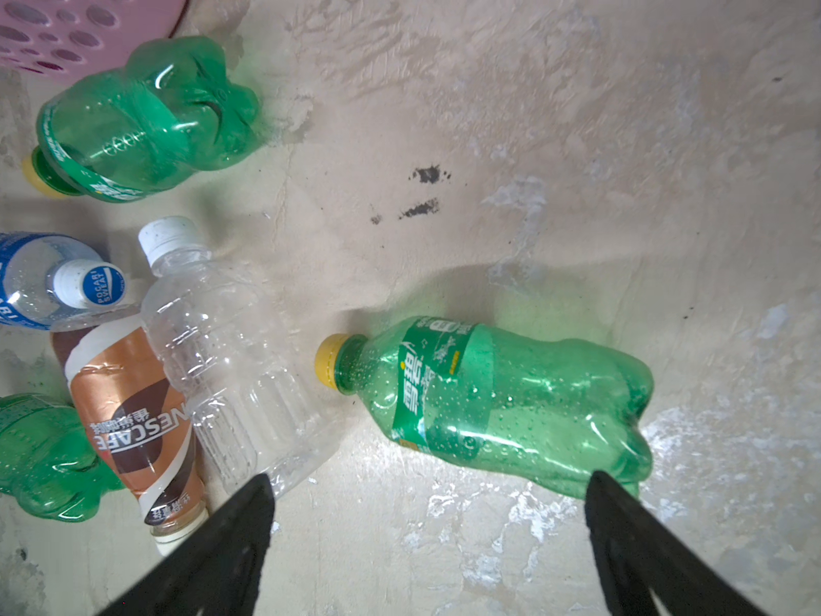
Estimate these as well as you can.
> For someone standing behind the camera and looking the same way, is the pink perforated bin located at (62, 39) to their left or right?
left
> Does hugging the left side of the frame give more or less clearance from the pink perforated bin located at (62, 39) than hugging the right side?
less
